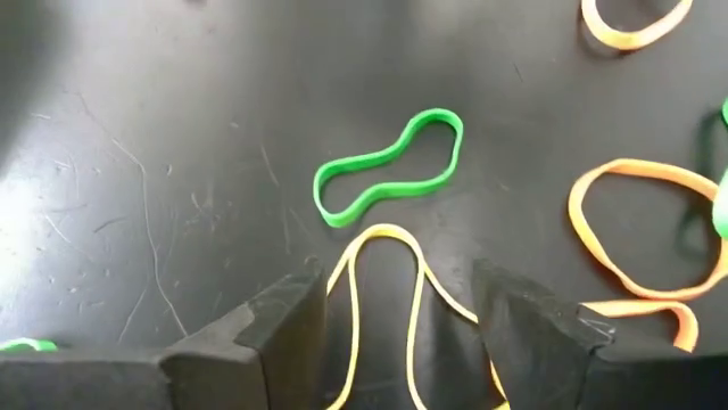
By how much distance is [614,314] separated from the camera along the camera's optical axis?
13.2cm

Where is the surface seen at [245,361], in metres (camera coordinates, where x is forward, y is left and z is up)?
(0.050, 0.017, -0.021)

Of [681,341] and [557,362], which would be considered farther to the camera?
[681,341]

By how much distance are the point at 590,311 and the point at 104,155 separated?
0.618ft

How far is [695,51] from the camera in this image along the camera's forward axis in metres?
0.174

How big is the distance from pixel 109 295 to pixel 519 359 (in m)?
0.145

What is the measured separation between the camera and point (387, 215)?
0.149 meters

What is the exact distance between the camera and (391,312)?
0.136 meters

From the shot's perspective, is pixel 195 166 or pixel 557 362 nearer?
pixel 557 362

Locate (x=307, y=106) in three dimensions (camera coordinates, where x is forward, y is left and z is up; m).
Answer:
(0.168, 0.027, 0.046)

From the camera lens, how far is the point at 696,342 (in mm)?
130

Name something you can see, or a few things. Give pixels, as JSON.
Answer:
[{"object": "yellow rubber band", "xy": [381, 268]}, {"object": "green rubber band", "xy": [390, 167]}]

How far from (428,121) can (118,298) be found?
144 millimetres

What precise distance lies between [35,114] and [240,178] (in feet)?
0.347

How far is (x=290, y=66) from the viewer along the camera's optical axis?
0.576 feet

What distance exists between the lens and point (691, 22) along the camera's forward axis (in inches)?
7.08

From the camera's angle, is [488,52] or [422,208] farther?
[488,52]

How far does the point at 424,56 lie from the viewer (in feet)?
0.577
